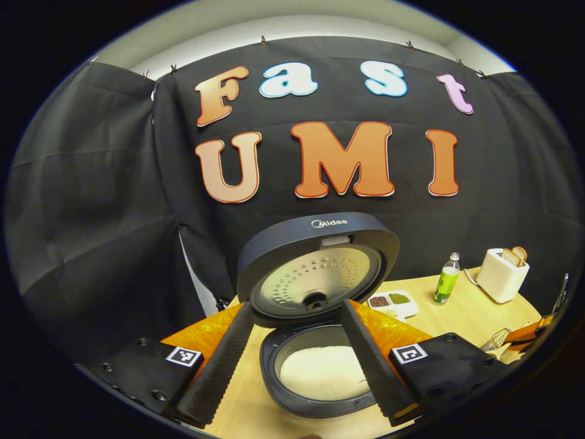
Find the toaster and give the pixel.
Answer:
[502, 274]

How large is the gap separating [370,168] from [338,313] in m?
0.529

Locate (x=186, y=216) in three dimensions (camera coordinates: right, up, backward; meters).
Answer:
(-0.552, 0.018, -0.912)

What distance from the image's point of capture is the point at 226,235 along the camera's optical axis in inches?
34.66

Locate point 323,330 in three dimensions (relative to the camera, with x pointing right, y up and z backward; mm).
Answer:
(61, -244, -317)

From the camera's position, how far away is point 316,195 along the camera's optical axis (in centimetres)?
69.9

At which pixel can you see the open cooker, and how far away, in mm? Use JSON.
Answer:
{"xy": [316, 305], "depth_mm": 291}

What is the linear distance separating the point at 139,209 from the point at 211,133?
0.499 metres

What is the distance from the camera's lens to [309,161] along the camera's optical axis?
669 mm

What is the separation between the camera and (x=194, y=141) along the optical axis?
0.770 metres

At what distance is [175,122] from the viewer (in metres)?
0.780

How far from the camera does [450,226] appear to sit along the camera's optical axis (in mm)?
596

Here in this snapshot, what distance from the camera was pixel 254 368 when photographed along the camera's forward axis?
335mm

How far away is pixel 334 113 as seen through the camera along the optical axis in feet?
1.974

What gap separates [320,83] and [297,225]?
2.387 ft

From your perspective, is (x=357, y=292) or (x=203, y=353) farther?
(x=357, y=292)

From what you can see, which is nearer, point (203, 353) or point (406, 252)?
point (203, 353)

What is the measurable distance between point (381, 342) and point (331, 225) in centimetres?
13.5

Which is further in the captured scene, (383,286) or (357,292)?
(383,286)
